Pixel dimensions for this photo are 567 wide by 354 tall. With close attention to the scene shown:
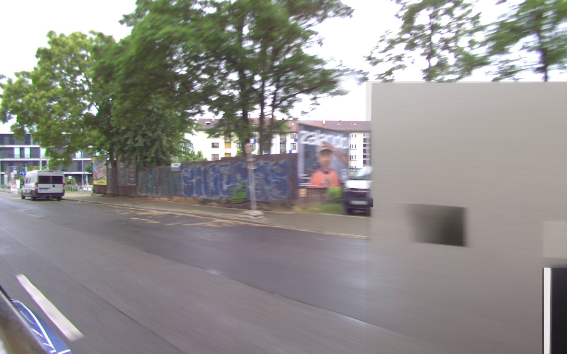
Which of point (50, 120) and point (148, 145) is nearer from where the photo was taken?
point (148, 145)

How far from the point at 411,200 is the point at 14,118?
2729 centimetres

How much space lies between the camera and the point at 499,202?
9.51 meters

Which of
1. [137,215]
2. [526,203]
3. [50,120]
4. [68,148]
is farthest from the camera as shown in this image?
[68,148]

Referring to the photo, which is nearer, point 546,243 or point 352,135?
point 546,243

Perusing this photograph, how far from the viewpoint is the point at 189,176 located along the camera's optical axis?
17.6 meters

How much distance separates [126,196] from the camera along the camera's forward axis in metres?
23.3

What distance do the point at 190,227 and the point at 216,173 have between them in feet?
19.0

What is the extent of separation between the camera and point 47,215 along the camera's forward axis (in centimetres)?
1522

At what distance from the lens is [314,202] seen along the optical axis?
13.0 meters

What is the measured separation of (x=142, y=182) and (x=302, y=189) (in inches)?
561

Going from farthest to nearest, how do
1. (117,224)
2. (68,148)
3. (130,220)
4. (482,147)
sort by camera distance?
(482,147)
(68,148)
(130,220)
(117,224)

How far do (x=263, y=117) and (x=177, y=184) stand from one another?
25.5 feet

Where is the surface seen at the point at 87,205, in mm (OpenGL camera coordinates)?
(-14245, -2036, -21721)

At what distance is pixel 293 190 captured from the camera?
490 inches

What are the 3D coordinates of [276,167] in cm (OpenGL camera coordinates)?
(-28, 38, -1300)

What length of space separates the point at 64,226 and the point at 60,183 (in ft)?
57.5

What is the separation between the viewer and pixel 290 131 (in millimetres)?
17278

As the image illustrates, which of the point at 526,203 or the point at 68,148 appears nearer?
the point at 526,203

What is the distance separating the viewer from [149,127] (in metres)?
20.7

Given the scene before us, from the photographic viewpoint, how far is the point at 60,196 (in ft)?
82.6

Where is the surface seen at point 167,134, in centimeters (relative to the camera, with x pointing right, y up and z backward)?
(-787, 284, -2030)

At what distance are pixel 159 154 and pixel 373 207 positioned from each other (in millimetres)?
15046
